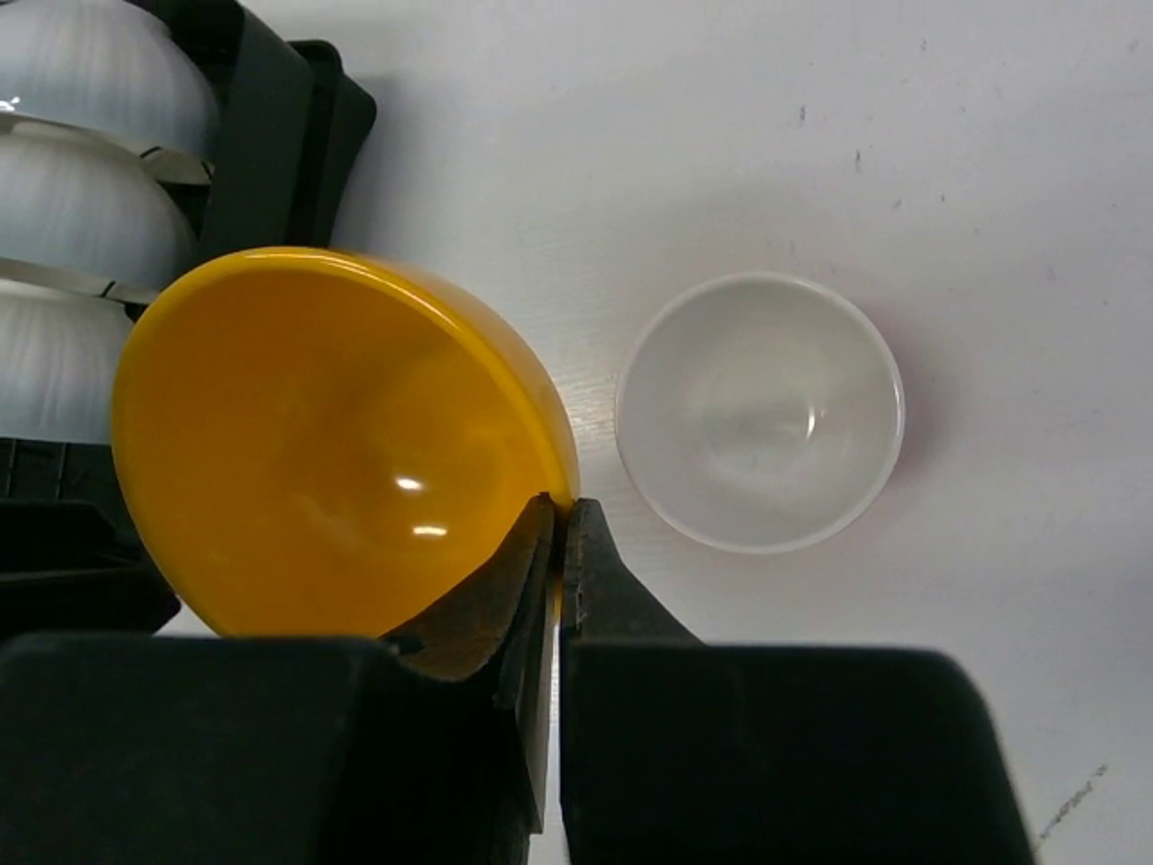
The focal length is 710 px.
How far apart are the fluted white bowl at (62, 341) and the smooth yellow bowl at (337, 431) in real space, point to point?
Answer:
19.4cm.
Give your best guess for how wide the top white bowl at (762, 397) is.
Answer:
11.8cm.
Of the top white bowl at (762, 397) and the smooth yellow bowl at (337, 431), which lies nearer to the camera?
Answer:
The smooth yellow bowl.
